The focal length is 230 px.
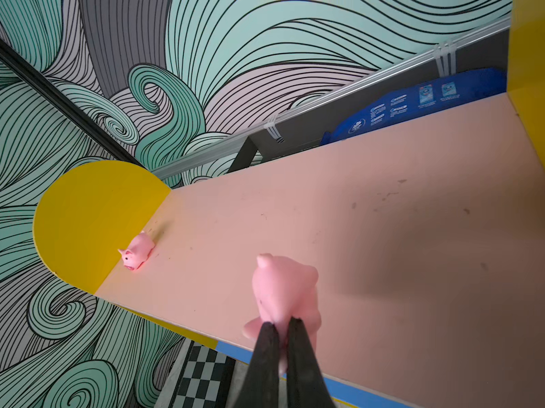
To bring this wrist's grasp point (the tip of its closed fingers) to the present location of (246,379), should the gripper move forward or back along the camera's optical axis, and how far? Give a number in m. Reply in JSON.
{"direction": "back", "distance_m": 0.031}

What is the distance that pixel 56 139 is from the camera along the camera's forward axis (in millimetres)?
616

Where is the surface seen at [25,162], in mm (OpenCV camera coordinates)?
(-605, -96, 576)

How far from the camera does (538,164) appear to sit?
12.3 cm

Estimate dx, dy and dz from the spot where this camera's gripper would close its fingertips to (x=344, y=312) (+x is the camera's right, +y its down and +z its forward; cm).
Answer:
(3.8, 0.8, 3.5)

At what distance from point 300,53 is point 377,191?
0.286 metres

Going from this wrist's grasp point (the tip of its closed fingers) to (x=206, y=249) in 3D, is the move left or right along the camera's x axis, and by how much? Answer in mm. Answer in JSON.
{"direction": "left", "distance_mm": 73}

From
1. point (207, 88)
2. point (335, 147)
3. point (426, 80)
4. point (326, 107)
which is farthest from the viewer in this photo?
point (207, 88)

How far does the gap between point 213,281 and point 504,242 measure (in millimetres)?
201

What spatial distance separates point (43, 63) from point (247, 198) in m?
0.649

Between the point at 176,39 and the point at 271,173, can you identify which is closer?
the point at 271,173

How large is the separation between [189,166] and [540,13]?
647 mm

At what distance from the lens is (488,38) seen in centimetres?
24.5

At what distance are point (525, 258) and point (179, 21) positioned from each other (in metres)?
0.490

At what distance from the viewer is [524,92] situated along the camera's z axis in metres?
0.134

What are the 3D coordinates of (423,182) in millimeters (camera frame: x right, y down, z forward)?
(103, -14, 153)

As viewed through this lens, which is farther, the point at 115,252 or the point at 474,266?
the point at 115,252

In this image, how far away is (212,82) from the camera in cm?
44.2

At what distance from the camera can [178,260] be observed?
266mm

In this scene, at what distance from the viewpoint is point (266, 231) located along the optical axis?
21.0cm

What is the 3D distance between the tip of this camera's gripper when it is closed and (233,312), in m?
0.091

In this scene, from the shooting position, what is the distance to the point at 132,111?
1.874 feet

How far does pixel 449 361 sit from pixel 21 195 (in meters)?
0.835

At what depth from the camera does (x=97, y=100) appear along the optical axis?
22.87 inches

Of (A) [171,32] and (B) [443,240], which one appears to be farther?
(A) [171,32]

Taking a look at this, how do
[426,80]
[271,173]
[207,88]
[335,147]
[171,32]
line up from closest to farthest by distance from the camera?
[335,147] < [271,173] < [426,80] < [171,32] < [207,88]

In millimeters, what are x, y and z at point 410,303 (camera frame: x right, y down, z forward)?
(71, 48, 116)
